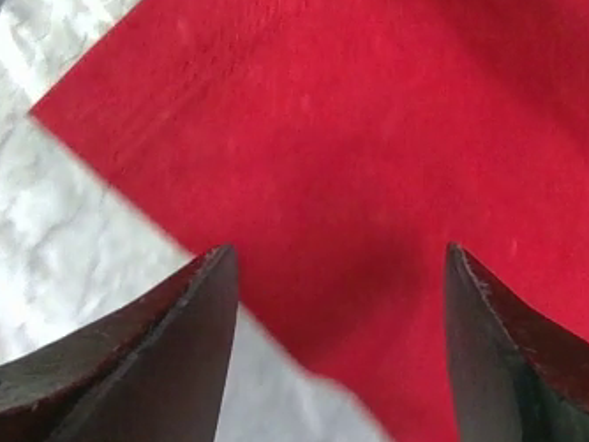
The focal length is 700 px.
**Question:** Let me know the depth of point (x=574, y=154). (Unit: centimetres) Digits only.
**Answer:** 16

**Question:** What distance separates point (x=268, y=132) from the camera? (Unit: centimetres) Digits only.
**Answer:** 17

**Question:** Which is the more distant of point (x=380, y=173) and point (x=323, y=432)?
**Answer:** point (x=323, y=432)

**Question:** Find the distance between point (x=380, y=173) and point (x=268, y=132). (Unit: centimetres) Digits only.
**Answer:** 3

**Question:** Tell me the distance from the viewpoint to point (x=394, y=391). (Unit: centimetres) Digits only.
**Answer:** 19

